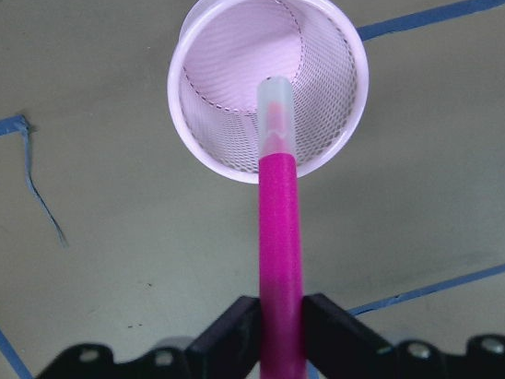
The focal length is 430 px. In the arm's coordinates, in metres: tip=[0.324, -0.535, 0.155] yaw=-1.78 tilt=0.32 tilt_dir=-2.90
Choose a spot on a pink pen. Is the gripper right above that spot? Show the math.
Pink pen: at (281, 289)
Spot straight below the gripper: (280, 315)
Gap right in the picture ~ -0.001 m
Gap up in the picture ~ 0.018 m
Picture right, in the arm's axes = (cos(yaw), sin(yaw)) = (cos(-1.78), sin(-1.78)) = (-0.208, -0.978)
Picture up, in the arm's axes = (-sin(yaw), cos(yaw)) = (0.978, -0.208)
Move = gap right * picture right + gap up * picture up = -0.001 * (-0.208, -0.978) + 0.018 * (0.978, -0.208) = (0.018, -0.003) m
New position = tip + move = (0.324, -0.535) + (0.018, -0.003) = (0.342, -0.538) m
Distance to move = sqrt(0.018**2 + (-0.003)**2) = 0.018 m
Lined up (within 0.02 m)? 0.018 < 0.02, so yes
